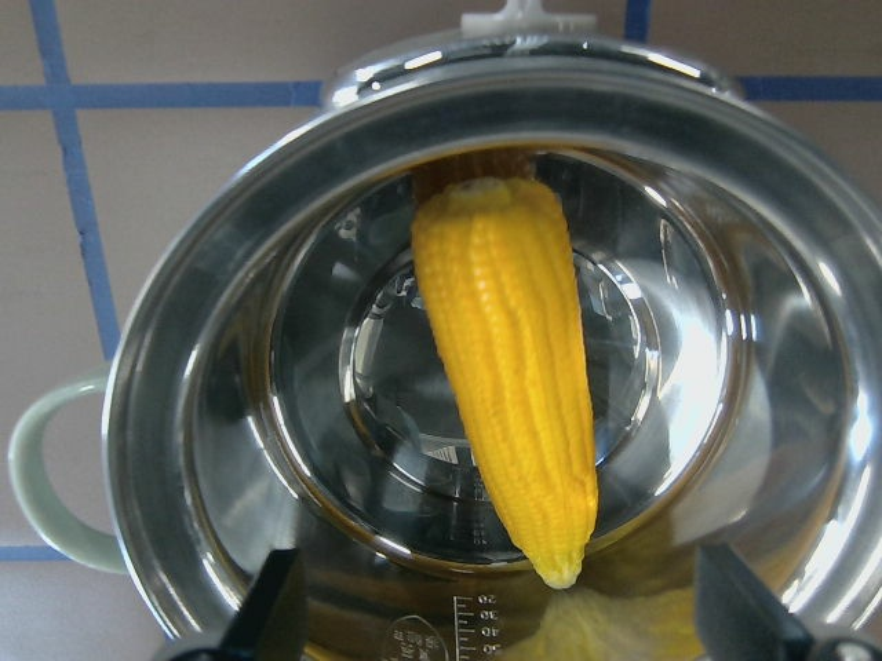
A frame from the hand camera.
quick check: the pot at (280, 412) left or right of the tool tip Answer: left
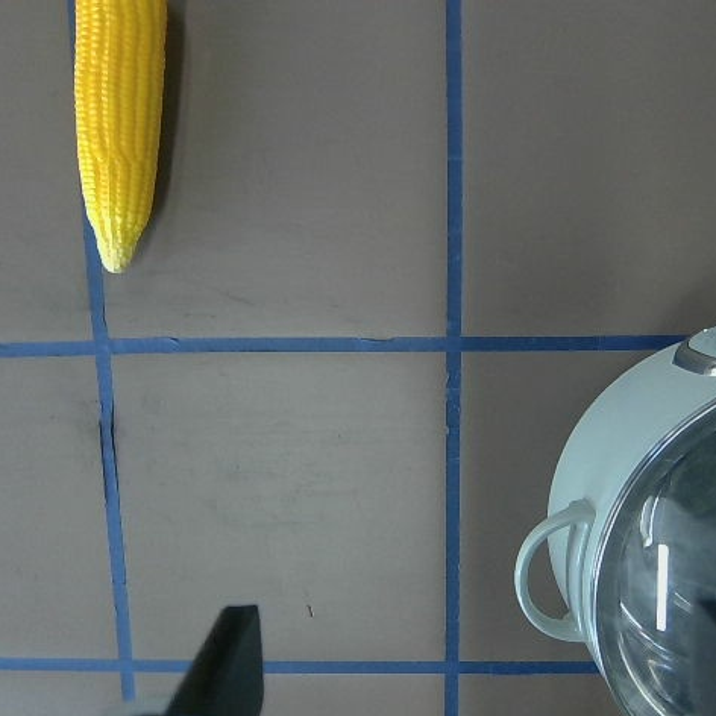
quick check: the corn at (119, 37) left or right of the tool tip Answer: left
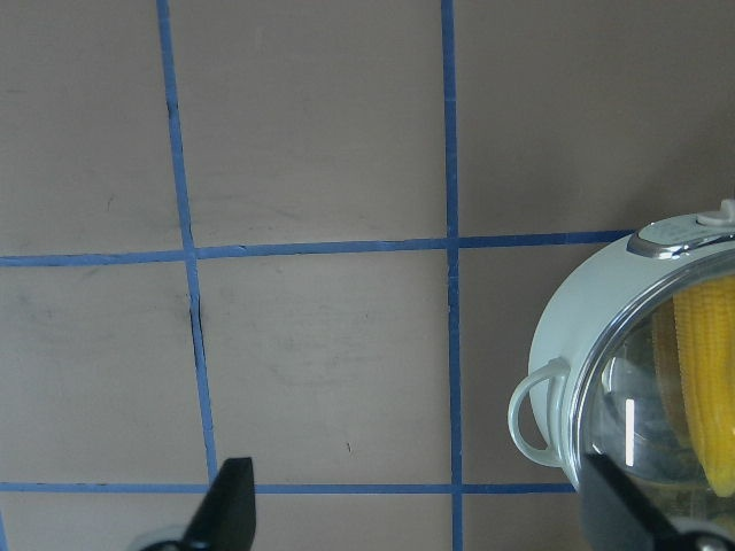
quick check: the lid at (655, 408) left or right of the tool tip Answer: right
